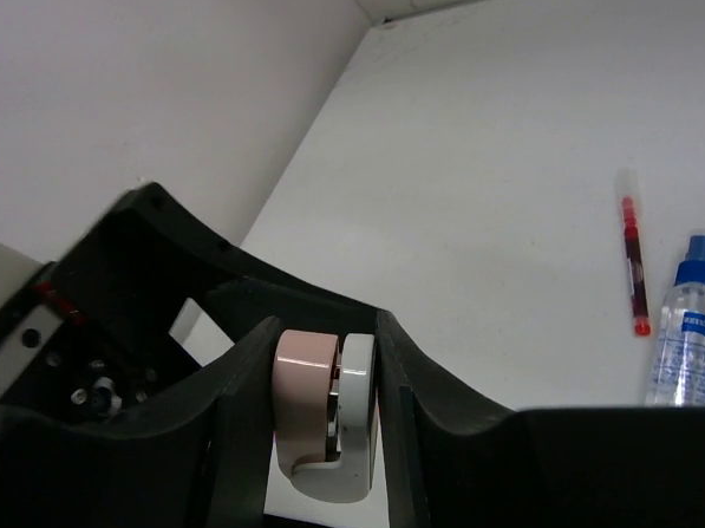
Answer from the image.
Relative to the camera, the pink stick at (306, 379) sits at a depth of 5.0 in.
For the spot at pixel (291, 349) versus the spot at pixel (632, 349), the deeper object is the spot at pixel (632, 349).
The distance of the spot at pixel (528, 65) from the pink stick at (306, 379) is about 19.8 in.
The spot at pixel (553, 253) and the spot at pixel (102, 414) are 13.9 in apart.
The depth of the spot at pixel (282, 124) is 30.3 in.
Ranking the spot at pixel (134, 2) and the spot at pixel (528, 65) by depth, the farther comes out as the spot at pixel (134, 2).
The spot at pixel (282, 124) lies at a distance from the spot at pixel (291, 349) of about 27.4 in.
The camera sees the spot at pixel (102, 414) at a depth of 6.4 in.
